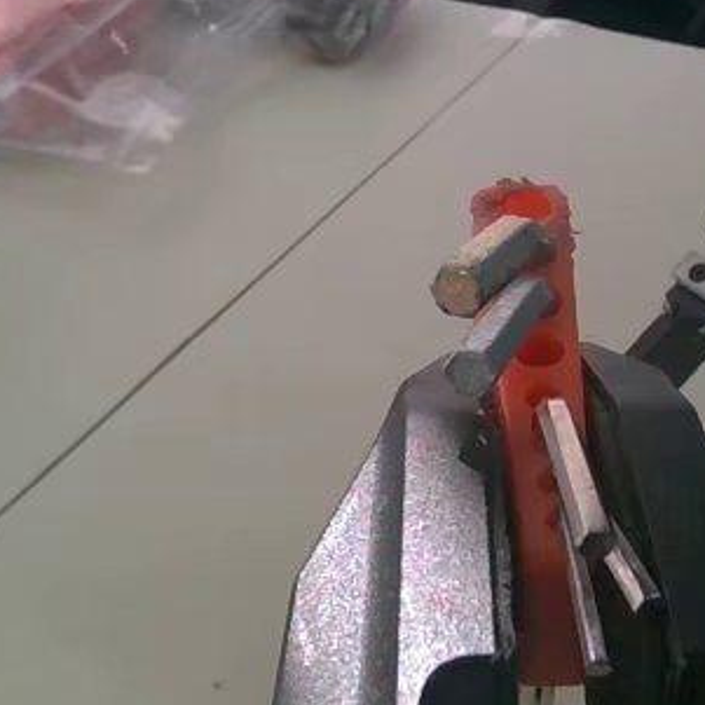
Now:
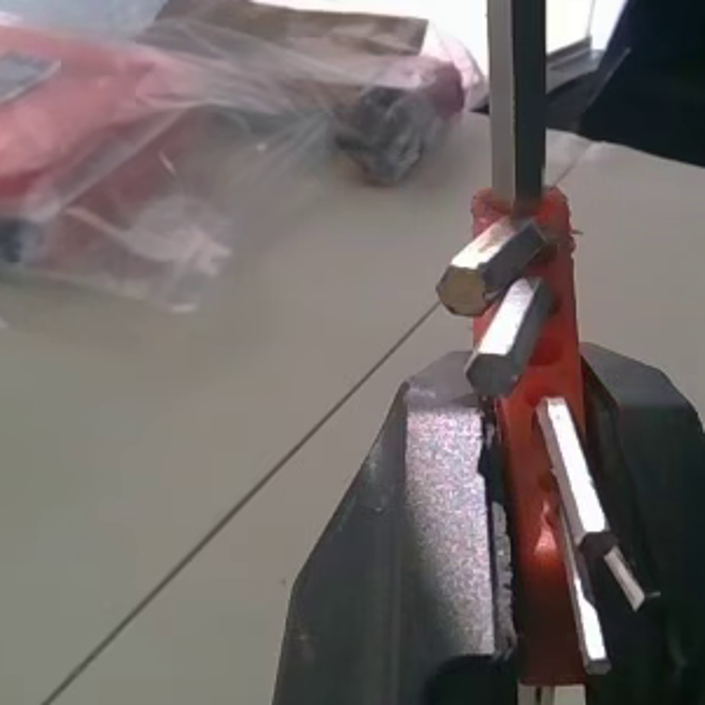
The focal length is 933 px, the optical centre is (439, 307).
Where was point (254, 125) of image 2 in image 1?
[205, 7]
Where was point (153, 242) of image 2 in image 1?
[108, 111]
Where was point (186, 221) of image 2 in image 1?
[139, 94]
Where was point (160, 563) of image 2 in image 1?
[123, 384]
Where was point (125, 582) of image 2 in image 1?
[92, 399]
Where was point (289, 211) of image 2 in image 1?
[243, 90]
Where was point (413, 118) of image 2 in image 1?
out of view
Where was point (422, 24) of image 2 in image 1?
out of view
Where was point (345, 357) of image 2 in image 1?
[295, 213]
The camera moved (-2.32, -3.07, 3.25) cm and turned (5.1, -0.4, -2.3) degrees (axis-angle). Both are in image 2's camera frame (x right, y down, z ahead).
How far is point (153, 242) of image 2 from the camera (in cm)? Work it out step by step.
Same point in image 1: (108, 111)
Lens distortion: small
Corrected for the turn = (108, 111) rotated by (-5.1, 0.4, 2.3) degrees = (127, 184)
Parallax in y = 184 - 242 = -58 px
Pixels from centre = 184 - 307 = -123 px
Depth = (focal length * move down - pixels from centre * move ahead) / parallax = (933 * (-3.07) - (-123) * 3.25) / (-58) = (-2864.31 - (-399.75)) / (-58) = -2464.56 / (-58) = 42.5 cm
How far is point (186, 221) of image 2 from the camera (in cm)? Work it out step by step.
Same point in image 1: (139, 94)
Lens distortion: small
Corrected for the turn = (139, 94) rotated by (-5.1, 0.4, 2.3) degrees = (158, 169)
Parallax in y = 169 - 221 = -52 px
Pixels from centre = 169 - 307 = -138 px
Depth = (focal length * move down - pixels from centre * move ahead) / parallax = (933 * (-3.07) - (-138) * 3.25) / (-52) = (-2864.31 - (-448.5)) / (-52) = -2415.81 / (-52) = 46.5 cm
